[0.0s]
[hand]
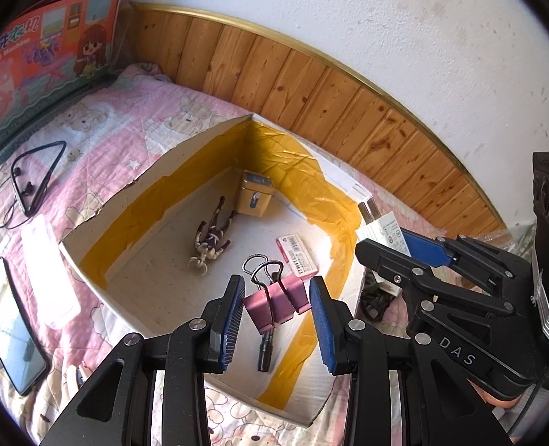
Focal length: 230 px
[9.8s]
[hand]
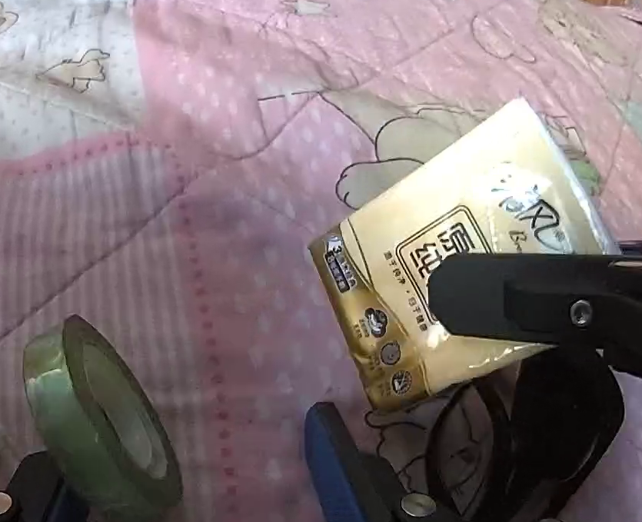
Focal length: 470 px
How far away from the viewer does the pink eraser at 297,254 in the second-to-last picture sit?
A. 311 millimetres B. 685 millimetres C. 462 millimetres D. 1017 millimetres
A
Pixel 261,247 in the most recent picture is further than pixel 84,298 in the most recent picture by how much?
21 millimetres
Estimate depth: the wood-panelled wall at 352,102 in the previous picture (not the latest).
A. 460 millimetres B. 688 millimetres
A
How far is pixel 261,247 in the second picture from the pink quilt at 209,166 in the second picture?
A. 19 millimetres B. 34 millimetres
B
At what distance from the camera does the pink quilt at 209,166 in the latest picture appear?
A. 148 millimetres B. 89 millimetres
A
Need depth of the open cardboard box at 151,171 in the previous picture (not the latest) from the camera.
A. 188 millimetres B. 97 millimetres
A
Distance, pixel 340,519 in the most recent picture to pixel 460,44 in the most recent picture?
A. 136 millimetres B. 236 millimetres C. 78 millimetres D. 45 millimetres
B
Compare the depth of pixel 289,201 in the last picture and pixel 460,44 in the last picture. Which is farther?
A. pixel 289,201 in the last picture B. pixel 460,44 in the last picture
B
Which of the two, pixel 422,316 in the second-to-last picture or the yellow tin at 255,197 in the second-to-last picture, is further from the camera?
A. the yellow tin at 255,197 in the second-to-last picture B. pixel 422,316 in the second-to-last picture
A
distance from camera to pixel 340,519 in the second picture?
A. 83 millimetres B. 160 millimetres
A
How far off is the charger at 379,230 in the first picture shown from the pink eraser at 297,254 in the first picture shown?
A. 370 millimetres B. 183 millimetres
B
